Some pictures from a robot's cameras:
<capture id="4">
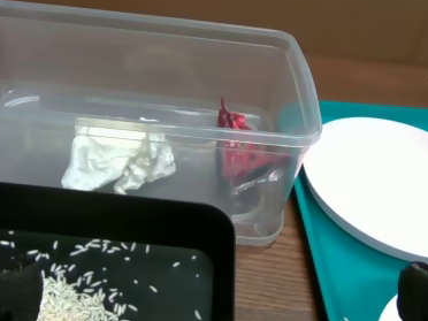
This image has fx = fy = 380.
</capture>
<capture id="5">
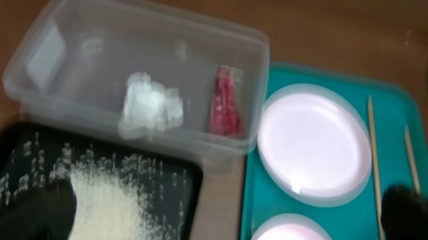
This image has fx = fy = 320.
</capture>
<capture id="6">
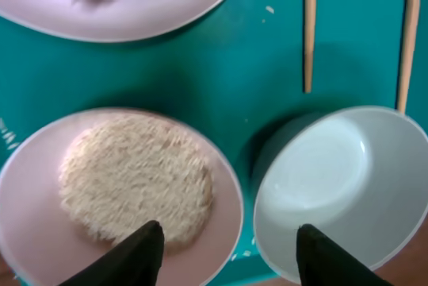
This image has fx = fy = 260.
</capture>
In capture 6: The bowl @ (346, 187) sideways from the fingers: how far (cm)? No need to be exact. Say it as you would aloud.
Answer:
right nine centimetres
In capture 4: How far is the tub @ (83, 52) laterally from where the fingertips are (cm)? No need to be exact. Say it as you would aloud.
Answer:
left fourteen centimetres
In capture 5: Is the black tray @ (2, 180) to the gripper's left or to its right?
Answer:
left
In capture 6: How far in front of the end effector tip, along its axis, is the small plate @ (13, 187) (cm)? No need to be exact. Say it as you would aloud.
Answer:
three centimetres
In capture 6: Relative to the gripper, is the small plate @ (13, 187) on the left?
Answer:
yes
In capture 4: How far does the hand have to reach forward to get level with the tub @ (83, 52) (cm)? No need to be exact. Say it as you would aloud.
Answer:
thirty-two centimetres
